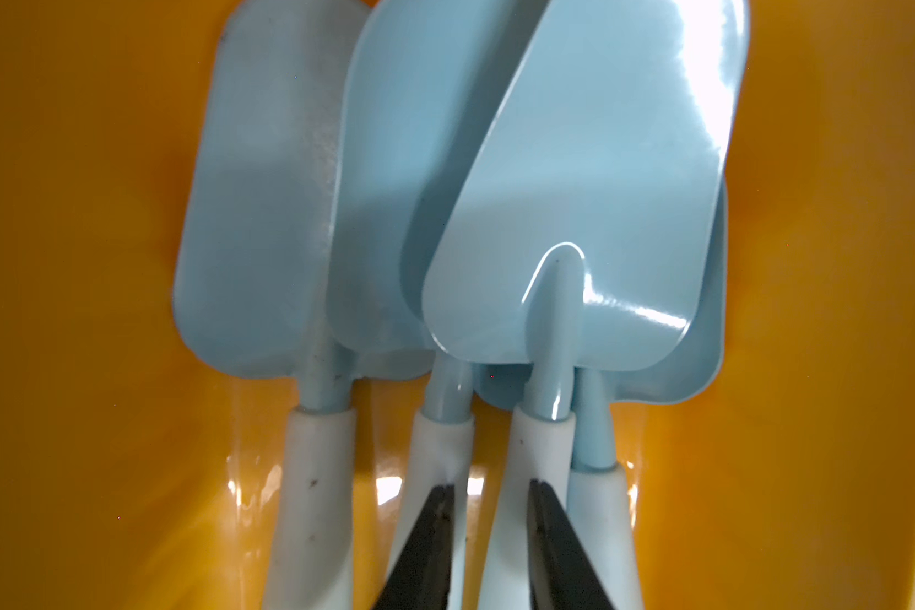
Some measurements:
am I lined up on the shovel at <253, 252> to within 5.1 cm No
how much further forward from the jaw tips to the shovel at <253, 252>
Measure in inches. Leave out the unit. 1.0
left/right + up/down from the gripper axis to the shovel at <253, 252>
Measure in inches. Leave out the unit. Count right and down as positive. [-2.4, -2.1]
